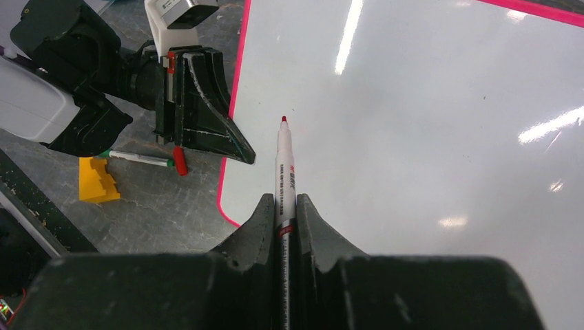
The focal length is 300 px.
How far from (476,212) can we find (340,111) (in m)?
0.137

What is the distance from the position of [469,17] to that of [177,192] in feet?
1.238

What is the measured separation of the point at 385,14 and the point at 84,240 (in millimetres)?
465

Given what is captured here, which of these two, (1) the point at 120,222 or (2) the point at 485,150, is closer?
(2) the point at 485,150

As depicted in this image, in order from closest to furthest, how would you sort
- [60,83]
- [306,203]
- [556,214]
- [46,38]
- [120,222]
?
[306,203]
[556,214]
[46,38]
[60,83]
[120,222]

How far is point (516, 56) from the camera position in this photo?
0.183m

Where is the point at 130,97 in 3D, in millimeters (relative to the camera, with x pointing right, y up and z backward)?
(-172, 73, -318)

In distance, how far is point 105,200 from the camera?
416 millimetres

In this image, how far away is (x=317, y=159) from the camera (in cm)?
28.0

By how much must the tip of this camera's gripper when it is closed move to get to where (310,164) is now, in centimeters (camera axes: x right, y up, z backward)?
(2.0, 1.8, -13.5)

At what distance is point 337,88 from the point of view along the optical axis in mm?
241

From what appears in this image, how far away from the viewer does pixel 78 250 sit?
416 mm

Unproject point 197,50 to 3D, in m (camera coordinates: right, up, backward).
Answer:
(-0.092, 0.113, -0.290)

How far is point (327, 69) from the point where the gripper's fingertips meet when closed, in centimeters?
13.2

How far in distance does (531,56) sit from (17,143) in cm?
64.5

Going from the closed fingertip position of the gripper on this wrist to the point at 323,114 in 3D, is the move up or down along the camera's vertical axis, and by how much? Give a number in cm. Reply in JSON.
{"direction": "up", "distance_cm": 6.1}

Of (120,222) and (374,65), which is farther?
(120,222)

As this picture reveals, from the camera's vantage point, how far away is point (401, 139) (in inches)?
9.35

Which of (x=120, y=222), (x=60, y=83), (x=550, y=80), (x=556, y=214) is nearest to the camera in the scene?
(x=550, y=80)

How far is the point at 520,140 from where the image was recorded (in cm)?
20.3

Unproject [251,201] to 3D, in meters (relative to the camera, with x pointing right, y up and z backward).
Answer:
(-0.045, -0.041, -0.342)

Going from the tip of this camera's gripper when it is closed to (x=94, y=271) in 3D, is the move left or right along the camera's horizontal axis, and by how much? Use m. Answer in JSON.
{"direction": "left", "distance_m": 0.021}

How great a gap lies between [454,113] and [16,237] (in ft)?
1.824

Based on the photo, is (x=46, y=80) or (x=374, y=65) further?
(x=46, y=80)

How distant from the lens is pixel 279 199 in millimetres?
128

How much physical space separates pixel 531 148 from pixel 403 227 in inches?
4.57

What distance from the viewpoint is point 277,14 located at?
0.766 feet
